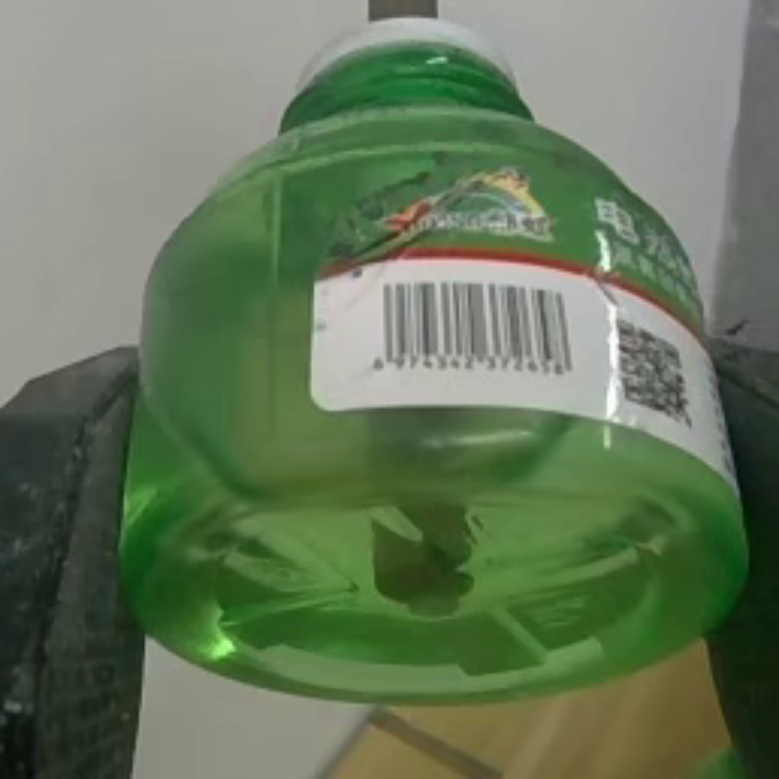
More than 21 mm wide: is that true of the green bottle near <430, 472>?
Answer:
Yes.
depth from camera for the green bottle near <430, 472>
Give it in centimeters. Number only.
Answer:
6.9
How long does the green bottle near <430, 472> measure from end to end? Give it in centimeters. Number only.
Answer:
5.8
